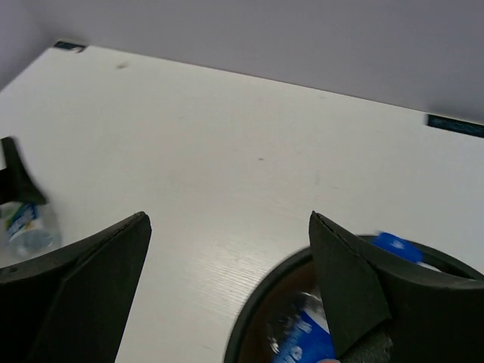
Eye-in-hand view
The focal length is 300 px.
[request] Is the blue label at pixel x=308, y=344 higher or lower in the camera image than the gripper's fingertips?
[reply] Lower.
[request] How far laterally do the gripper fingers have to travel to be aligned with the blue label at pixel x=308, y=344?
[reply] Right: 4.4 centimeters.
